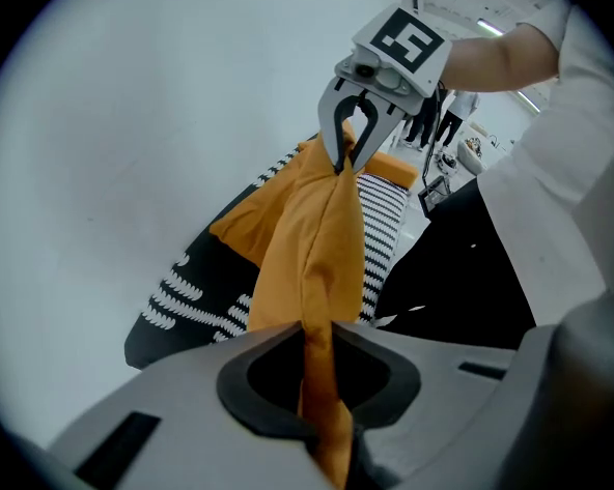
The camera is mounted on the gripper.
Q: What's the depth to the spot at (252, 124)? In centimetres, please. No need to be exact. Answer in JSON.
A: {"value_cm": 47}
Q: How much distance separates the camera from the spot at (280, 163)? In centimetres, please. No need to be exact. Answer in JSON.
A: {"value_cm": 69}
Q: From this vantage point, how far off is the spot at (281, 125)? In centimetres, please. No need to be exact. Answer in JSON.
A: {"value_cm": 59}
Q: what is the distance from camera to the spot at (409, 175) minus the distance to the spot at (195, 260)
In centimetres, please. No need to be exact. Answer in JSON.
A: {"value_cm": 47}
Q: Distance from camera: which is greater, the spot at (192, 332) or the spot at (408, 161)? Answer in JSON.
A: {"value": "spot at (408, 161)"}
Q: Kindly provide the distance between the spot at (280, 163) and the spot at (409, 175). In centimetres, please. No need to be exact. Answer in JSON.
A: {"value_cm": 90}
